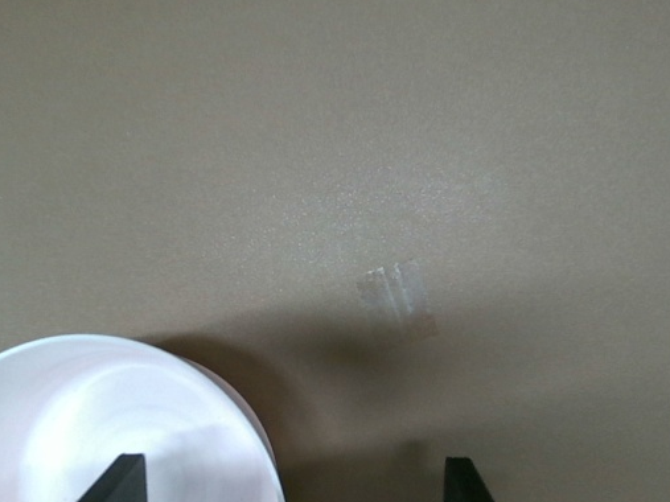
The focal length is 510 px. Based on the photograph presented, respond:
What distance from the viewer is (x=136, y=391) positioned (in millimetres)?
183

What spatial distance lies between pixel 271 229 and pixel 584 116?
11.9 centimetres

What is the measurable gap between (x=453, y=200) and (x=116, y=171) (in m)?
0.12

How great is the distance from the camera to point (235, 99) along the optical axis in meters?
0.19

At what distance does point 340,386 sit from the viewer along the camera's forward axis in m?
0.18

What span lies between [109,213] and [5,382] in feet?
0.22

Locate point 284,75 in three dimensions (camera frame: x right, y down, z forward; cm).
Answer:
(-1.9, -6.4, 19.1)

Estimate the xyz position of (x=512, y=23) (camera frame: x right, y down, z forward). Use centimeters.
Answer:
(6.4, -8.2, 18.8)

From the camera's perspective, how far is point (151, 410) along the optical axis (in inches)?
7.22

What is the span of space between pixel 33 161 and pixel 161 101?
5.5cm

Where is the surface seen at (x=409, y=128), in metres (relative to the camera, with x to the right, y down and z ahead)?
(0.027, -0.044, 0.188)

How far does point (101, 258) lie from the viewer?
19.0 cm

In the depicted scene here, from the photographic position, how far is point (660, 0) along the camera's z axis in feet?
0.61

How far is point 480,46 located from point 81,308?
0.18 metres

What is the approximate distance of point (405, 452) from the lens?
0.18 m

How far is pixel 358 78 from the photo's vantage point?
0.19 meters

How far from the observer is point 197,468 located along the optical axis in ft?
0.60

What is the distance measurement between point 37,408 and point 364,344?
119mm
